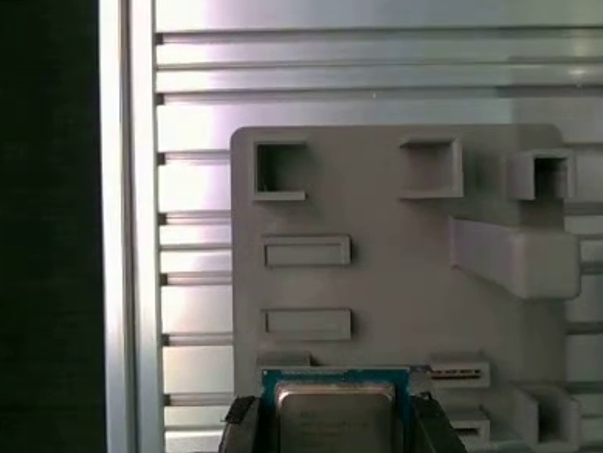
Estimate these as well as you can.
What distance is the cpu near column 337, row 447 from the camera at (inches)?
6 in.
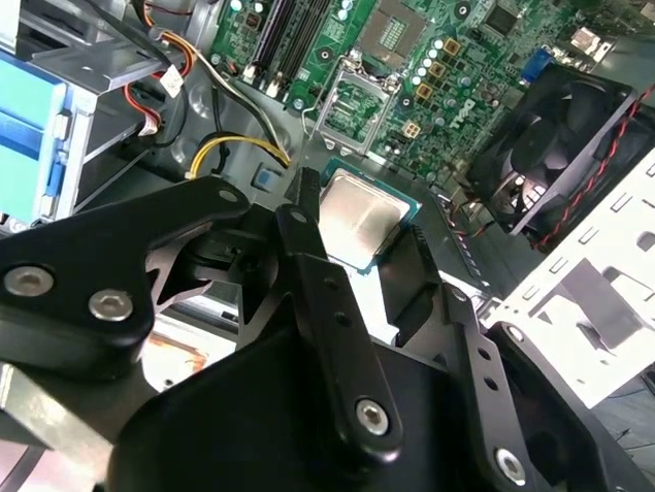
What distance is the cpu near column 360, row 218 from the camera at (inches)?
6 in.
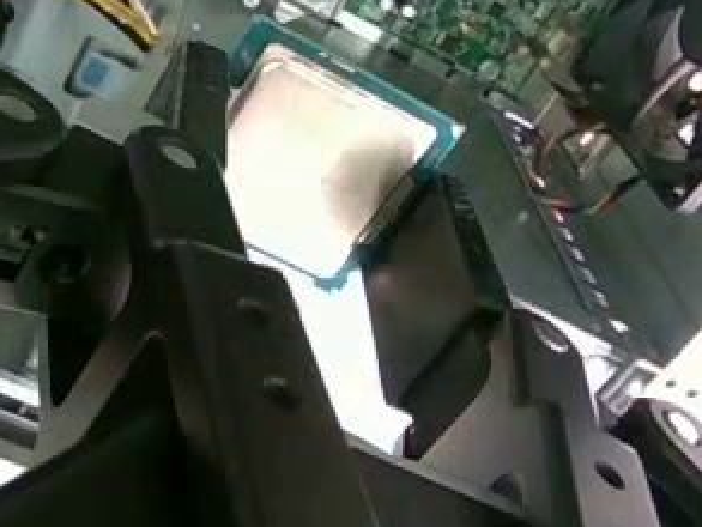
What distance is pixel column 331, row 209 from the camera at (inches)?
6 in.
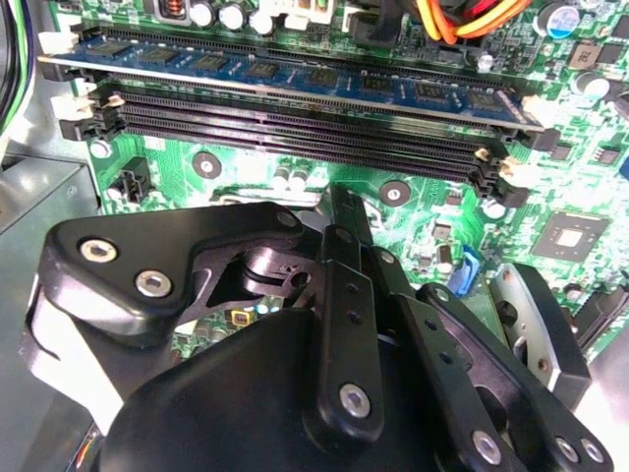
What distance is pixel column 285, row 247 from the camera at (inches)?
4 in.
